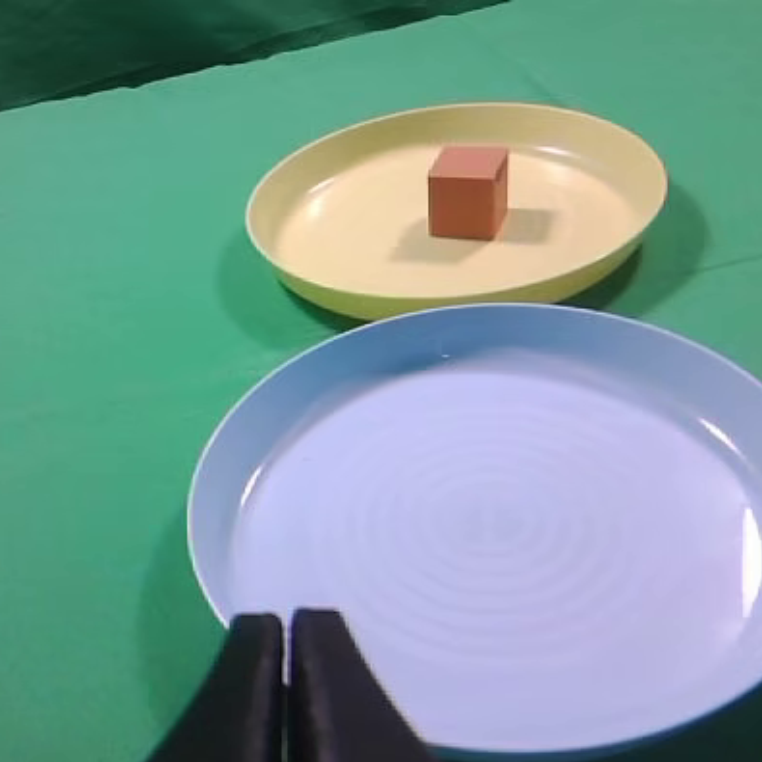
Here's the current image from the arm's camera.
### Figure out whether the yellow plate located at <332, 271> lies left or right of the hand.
right

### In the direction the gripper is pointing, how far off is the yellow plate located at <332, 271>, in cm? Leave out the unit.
35.8

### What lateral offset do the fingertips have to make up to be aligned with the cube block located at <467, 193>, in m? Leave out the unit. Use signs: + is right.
0.087

